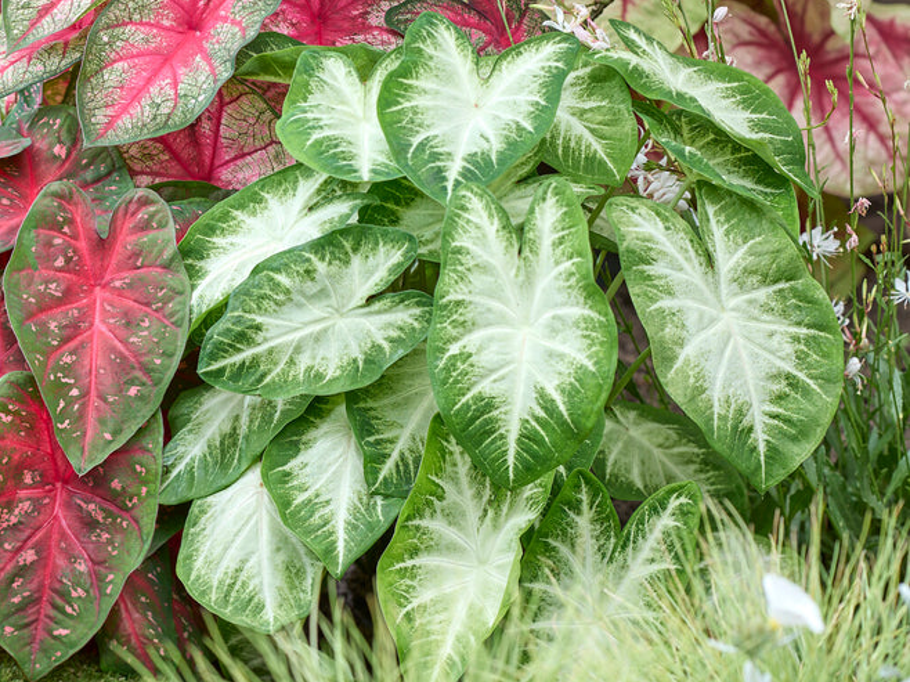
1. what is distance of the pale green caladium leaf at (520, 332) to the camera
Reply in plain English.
Estimated at 1.105 meters.
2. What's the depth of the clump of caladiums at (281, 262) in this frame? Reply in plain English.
Roughly 1.185 meters from the viewpoint.
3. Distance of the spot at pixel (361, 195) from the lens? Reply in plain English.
The depth is 1.236 meters.
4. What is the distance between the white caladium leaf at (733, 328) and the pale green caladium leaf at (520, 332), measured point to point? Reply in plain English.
The distance is about 0.158 meters.
